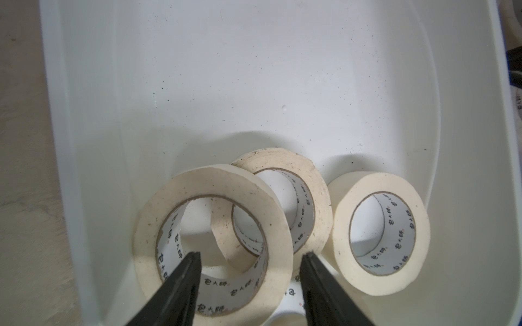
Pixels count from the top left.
Would the gripper have to move left or right to meet the tilted roll @ 168,205? Reply in plain English.
For the tilted roll @ 168,205, it's left.
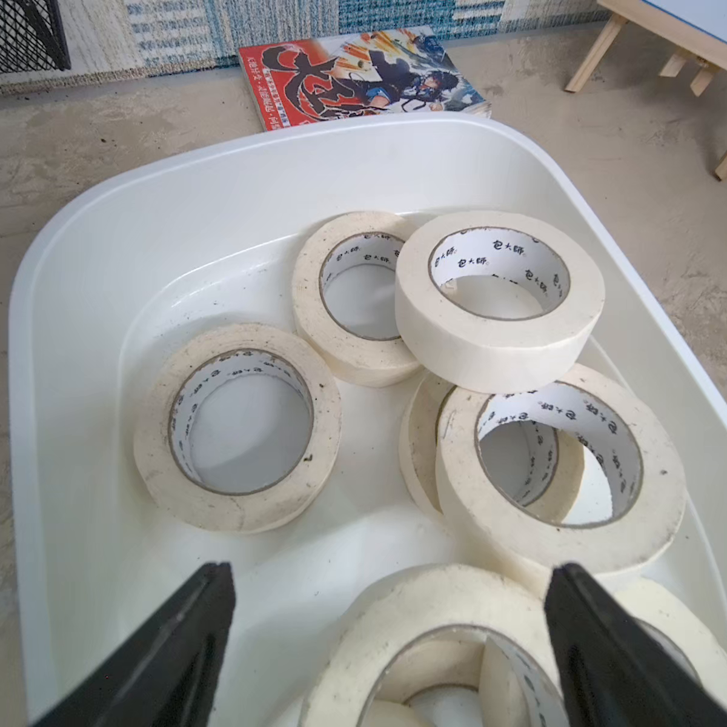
Would the gripper have to move left or right to meet the white storage box @ 20,378? Reply in plain English.
For the white storage box @ 20,378, it's left.
